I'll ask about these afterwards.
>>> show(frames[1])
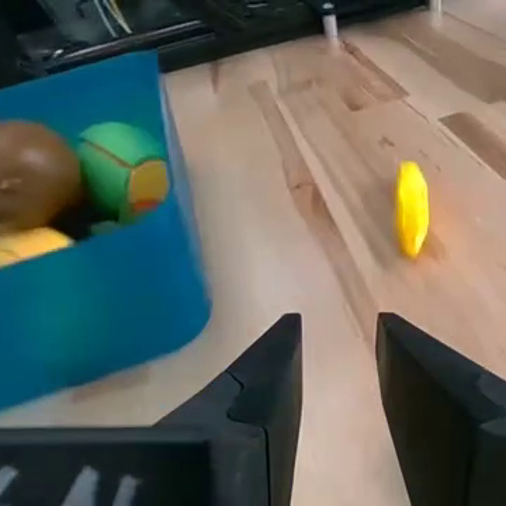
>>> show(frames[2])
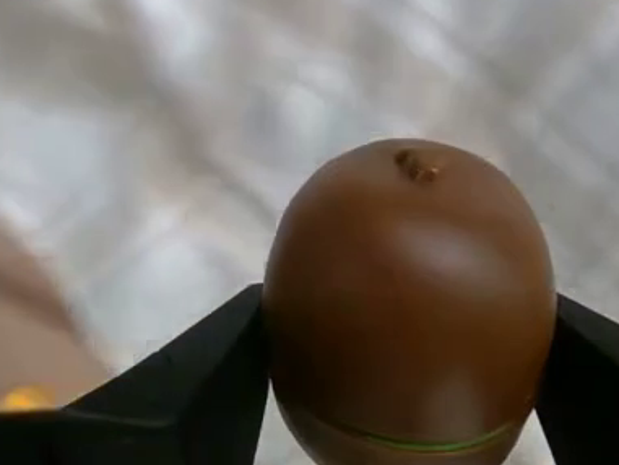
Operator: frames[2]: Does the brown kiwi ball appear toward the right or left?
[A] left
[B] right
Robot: B
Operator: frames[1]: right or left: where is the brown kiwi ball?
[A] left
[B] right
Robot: A
